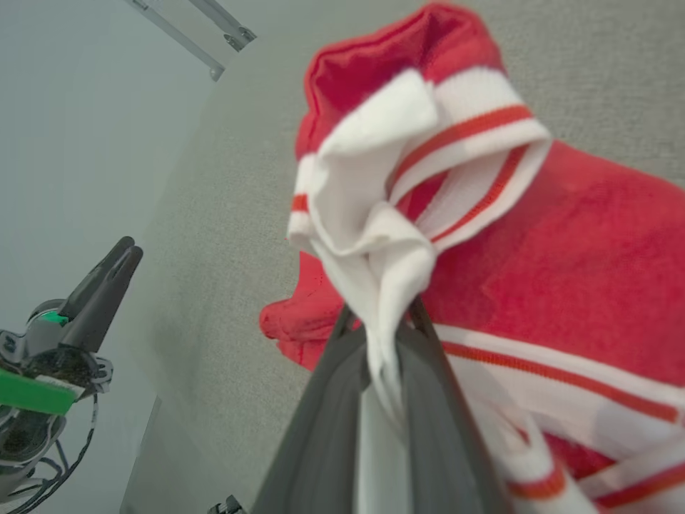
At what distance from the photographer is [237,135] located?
0.38 metres

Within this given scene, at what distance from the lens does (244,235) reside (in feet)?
1.00

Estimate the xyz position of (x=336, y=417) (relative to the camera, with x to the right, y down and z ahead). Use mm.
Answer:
(-1, 29, 64)

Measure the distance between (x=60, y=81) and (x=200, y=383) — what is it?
751 mm

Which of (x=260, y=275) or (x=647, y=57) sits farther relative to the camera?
(x=260, y=275)

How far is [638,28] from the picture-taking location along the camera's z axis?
0.533 feet

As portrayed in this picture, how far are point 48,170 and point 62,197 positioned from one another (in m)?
0.05

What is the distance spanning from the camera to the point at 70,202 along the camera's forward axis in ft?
2.35

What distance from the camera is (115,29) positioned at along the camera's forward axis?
77.5 centimetres

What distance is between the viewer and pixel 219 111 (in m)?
0.44

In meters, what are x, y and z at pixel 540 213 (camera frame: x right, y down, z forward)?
(0.076, -0.017, 0.130)

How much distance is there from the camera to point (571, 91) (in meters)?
0.17

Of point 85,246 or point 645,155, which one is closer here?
point 645,155

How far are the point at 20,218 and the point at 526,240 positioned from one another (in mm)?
861

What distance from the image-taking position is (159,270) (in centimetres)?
39.2

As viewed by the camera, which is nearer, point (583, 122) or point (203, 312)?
point (583, 122)

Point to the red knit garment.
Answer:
(626, 271)

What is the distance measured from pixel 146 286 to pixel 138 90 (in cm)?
62.2
